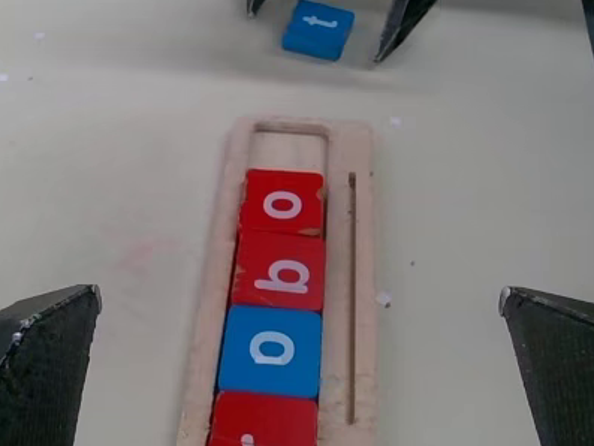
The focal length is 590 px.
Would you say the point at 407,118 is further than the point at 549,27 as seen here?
No

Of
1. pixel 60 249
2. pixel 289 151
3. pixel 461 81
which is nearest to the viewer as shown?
pixel 60 249

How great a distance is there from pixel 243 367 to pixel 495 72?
0.195 m

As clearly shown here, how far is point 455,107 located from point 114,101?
150 mm

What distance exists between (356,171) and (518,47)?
5.00 inches

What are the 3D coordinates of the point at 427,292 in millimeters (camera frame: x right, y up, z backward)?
(45, -25, -209)

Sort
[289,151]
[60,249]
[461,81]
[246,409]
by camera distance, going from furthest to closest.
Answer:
[461,81] > [289,151] > [60,249] > [246,409]

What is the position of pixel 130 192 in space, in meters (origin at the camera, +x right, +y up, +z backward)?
(-0.064, 0.012, -0.223)

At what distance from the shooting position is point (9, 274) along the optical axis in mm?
195

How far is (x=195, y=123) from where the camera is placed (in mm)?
250

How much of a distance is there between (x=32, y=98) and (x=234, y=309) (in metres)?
0.137

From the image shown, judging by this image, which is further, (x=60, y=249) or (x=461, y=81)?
(x=461, y=81)

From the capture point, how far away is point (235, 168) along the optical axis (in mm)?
235

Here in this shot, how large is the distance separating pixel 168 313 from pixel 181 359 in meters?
0.017

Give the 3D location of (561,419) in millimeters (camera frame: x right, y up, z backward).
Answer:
(38, -28, -86)

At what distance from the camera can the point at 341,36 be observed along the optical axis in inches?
11.20

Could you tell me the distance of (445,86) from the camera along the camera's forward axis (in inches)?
11.08

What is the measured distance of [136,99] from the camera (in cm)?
25.6

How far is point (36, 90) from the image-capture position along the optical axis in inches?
9.98

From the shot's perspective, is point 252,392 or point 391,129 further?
point 391,129

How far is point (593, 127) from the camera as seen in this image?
273 mm

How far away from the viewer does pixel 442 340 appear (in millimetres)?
198

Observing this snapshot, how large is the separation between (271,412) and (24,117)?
0.163m
